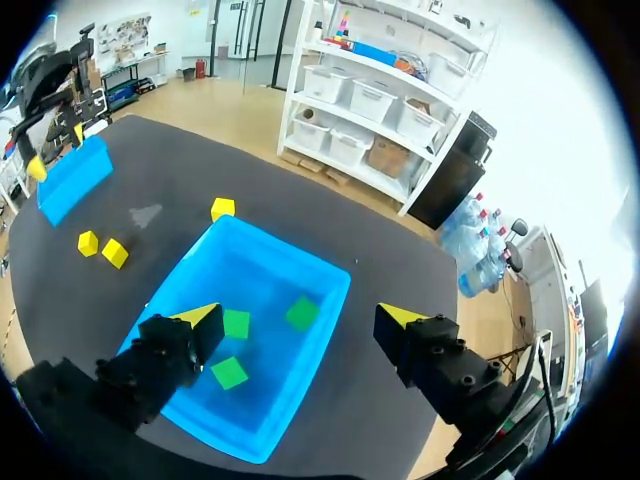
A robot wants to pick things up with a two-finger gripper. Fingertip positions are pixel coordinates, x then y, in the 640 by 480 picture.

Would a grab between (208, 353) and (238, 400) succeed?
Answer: Yes

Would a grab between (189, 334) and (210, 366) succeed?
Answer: No

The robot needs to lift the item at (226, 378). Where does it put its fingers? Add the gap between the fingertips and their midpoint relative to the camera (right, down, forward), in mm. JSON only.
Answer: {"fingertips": [[213, 381], [250, 361]], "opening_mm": 52, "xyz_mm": [-84, 156, 189]}

